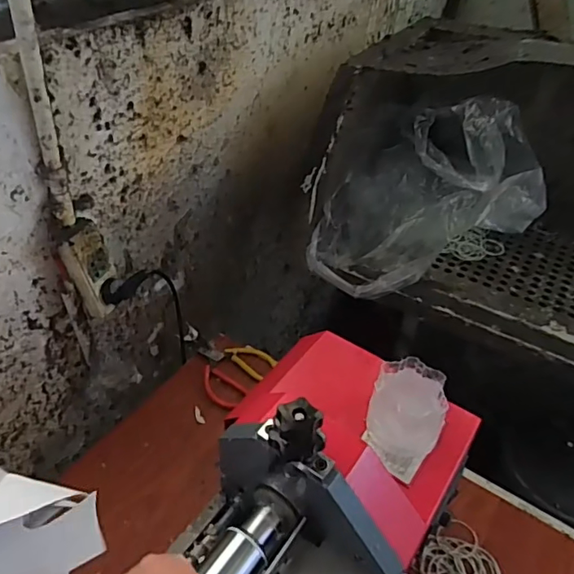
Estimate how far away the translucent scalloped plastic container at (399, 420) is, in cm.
54.6
